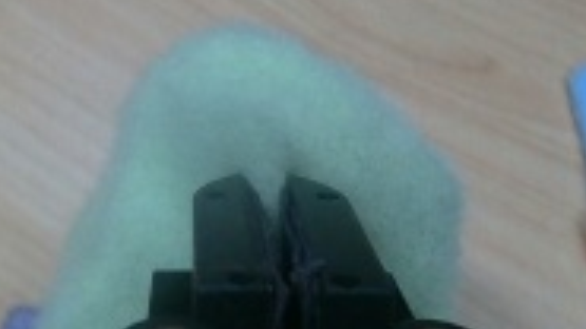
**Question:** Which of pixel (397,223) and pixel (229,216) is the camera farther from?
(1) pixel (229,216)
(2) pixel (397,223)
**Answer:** (2)

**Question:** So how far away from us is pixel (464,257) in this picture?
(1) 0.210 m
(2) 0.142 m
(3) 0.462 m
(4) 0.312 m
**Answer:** (1)

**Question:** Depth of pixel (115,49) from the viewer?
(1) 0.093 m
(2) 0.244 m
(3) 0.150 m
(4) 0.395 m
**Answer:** (2)

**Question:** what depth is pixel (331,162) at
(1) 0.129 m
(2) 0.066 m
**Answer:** (1)

